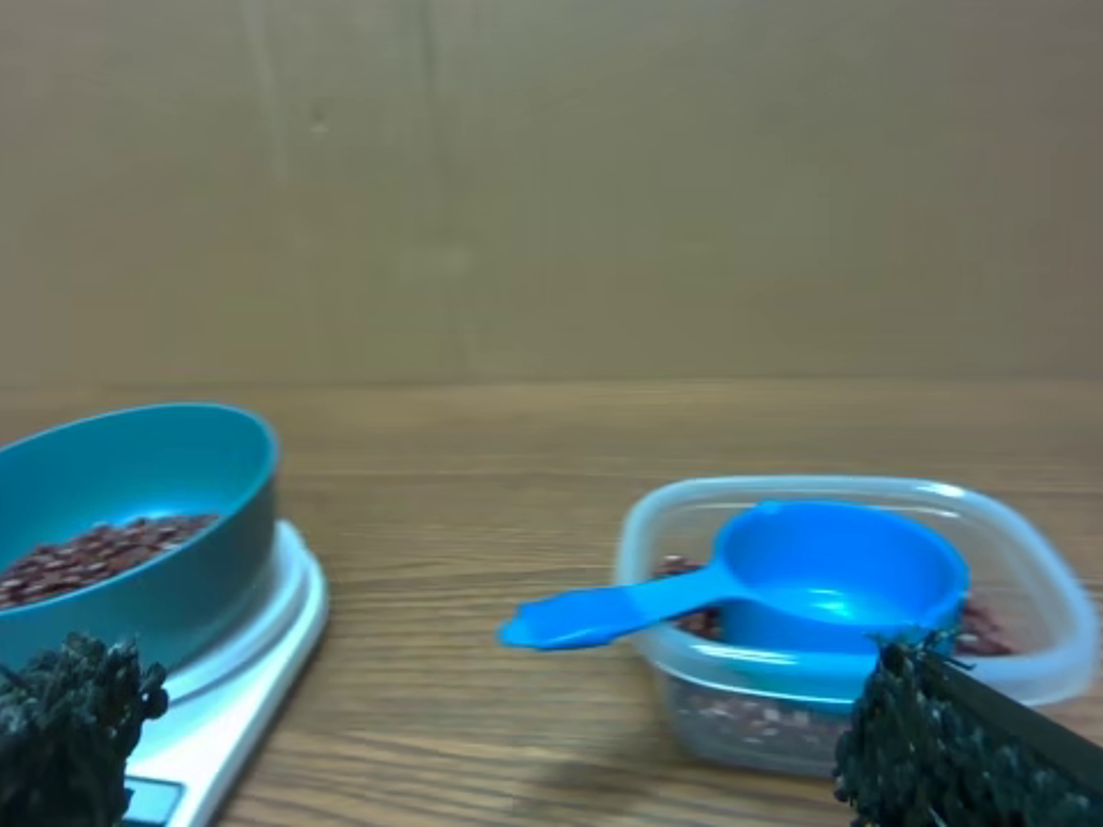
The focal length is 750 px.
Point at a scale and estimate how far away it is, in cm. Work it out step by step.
Position in the image: (228, 688)
Edge pixels: (189, 664), (272, 713)
Size in the image = √((272 − 189)² + (713 − 664)²) = 96 px
Real size ≈ 4.0 cm
Distance from the camera = focal length × real size ÷ size in the image = 750 × 4.0 ÷ 96 = 31.2 cm
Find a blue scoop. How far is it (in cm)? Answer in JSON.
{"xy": [830, 573], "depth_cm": 30.9}
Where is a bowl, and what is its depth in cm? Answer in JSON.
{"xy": [157, 460], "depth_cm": 40.6}
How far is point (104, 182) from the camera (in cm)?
64.3
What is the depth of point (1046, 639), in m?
0.255
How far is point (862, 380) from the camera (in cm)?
58.5
